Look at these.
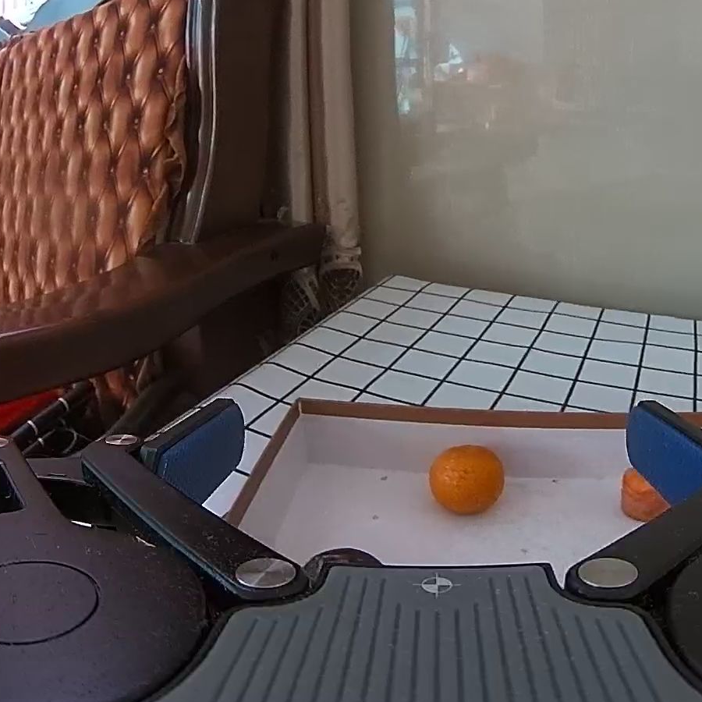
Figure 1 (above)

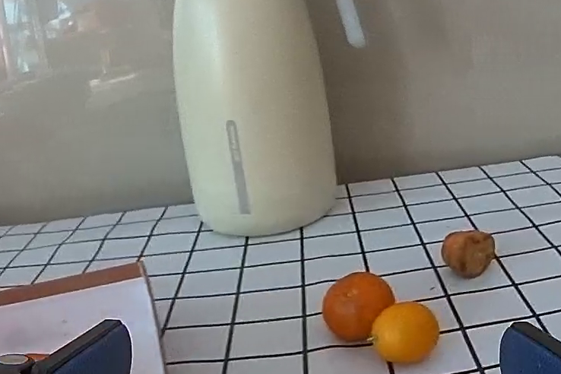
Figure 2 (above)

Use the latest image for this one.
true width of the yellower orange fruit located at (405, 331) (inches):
1.5
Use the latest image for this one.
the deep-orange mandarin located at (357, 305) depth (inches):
12.3
